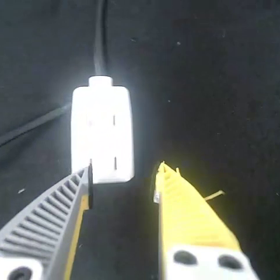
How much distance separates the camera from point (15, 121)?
14.7 cm

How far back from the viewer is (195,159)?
0.518 feet

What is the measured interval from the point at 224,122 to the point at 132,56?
0.219ft

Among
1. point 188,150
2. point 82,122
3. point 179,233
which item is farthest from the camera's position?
point 188,150

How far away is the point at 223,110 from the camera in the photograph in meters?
0.16

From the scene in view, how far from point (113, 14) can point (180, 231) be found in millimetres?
127

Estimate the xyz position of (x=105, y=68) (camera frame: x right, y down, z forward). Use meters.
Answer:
(-0.020, -0.042, 0.155)

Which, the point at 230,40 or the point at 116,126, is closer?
the point at 116,126

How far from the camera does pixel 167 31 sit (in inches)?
6.29

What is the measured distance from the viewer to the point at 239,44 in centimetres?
16.4

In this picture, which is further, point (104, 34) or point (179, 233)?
point (104, 34)

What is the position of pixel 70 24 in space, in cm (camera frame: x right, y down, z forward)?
(-4.1, -6.8, 15.4)

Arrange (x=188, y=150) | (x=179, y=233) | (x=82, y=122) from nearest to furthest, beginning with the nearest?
(x=179, y=233), (x=82, y=122), (x=188, y=150)

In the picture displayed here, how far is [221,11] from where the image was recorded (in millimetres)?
164

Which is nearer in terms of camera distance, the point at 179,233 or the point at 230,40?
the point at 179,233

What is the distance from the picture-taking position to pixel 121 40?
157 mm

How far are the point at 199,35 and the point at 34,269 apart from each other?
0.15m

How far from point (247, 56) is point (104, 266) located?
0.484 feet

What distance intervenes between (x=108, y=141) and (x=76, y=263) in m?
0.07

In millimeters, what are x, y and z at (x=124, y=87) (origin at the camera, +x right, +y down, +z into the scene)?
(-9, -30, 154)

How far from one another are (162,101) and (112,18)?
57 mm

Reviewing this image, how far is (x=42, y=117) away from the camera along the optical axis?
0.15m

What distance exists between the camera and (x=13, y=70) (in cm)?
14.9
